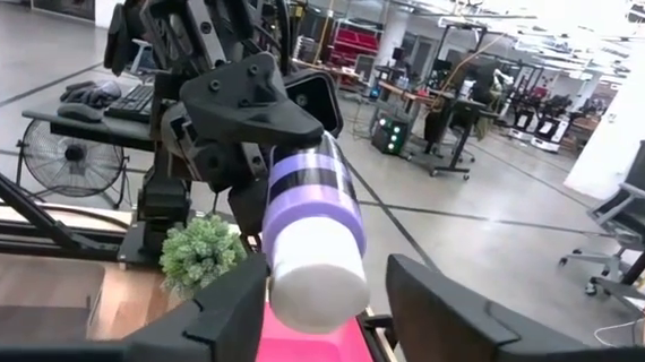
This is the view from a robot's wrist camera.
| camera depth of the white cap | 10 centimeters |
